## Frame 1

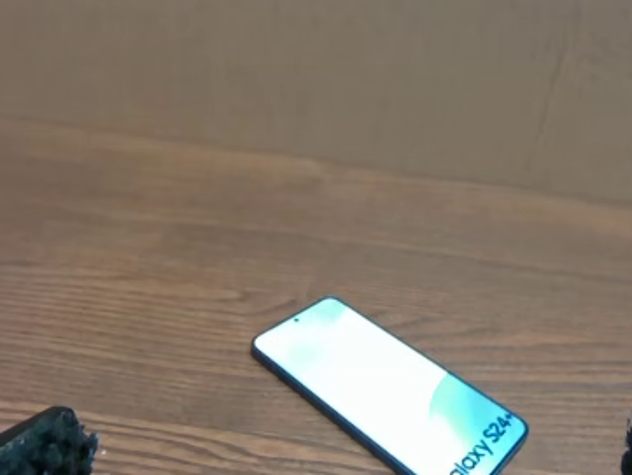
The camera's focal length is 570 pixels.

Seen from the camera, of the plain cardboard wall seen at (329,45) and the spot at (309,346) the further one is the plain cardboard wall seen at (329,45).
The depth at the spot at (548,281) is 0.450 m.
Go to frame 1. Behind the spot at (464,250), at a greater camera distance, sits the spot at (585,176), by 0.114 m.
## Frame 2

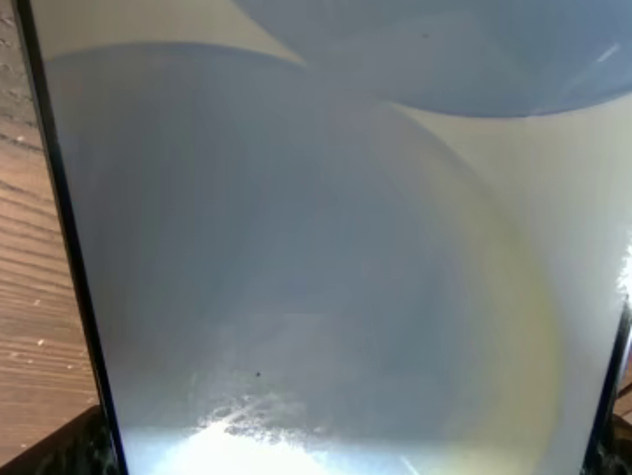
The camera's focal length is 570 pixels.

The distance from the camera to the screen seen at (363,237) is 0.071 m.
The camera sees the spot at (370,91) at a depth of 0.063 m.
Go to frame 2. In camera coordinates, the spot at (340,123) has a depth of 0.065 m.
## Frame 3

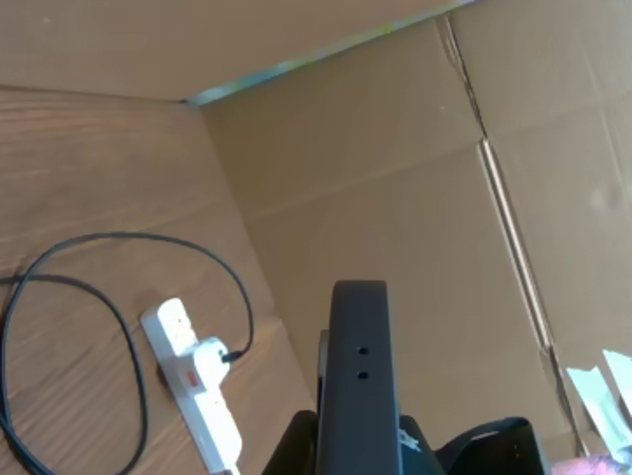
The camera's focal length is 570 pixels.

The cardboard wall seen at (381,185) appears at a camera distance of 0.961 m.
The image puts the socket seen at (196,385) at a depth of 0.631 m.
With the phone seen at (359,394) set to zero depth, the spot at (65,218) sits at 0.498 m.
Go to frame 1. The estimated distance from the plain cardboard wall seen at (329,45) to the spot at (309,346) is 0.338 m.
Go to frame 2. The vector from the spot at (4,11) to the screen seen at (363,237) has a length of 0.091 m.
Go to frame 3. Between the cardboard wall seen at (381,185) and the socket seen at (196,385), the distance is 0.478 m.
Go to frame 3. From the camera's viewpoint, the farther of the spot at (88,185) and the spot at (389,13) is the spot at (389,13).
